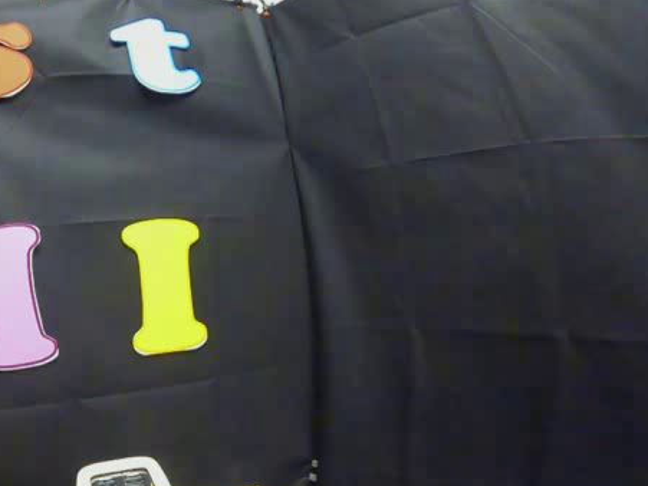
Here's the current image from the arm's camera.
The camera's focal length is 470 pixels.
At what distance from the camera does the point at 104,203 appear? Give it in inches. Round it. 38 in.
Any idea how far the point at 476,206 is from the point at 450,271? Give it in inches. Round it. 7 in.
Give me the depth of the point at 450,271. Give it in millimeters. 1019 mm.
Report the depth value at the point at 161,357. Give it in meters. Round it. 0.98 m.
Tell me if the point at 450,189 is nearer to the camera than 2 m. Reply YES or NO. YES.
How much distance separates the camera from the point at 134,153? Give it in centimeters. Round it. 106 cm.
